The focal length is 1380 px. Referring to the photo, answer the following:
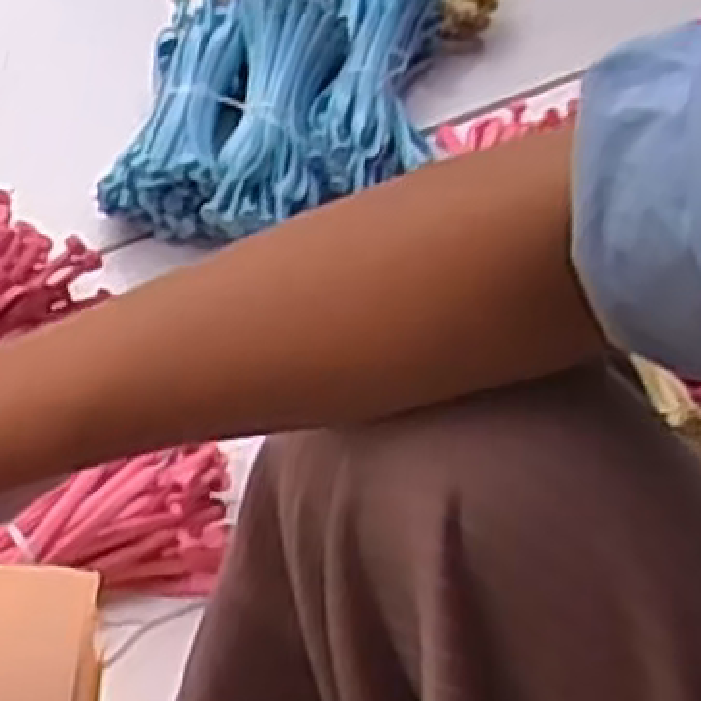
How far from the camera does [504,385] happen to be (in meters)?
0.374

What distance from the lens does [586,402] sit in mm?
377

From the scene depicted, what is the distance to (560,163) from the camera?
0.361 meters

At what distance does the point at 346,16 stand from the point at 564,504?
669 mm

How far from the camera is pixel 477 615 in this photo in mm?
367

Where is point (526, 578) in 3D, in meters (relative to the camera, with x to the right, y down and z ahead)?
(0.044, 0.058, 0.365)

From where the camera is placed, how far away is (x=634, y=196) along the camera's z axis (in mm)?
328

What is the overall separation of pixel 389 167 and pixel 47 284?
261mm

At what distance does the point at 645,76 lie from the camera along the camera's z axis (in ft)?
1.108

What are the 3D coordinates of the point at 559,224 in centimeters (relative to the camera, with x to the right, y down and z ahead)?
(5.2, -3.2, 36.0)

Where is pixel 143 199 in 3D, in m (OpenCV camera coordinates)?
(-0.129, -0.094, 0.851)

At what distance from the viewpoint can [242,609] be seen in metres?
0.498

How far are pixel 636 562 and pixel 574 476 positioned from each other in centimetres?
2.7

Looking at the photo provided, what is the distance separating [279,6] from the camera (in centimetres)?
91.8

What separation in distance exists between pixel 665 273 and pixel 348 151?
1.909 feet

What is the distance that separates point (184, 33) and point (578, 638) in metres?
0.657

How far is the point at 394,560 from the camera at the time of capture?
14.95 inches

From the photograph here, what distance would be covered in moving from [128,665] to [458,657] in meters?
0.382
